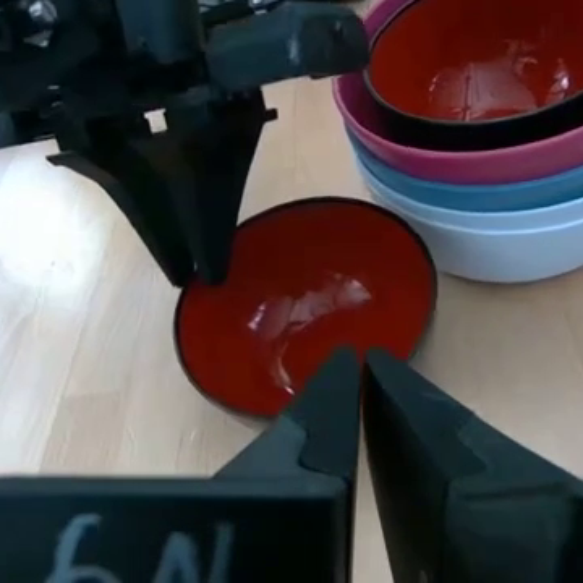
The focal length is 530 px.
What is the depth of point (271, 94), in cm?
46.9
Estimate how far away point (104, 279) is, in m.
0.372
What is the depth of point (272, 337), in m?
0.260
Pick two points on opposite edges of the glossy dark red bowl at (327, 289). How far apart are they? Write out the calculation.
Physical size ≈ 11.8 cm
Edges: (178, 354), (423, 245)
Size in the image = √((423 − 178)² + (354 − 245)²) = 268 px
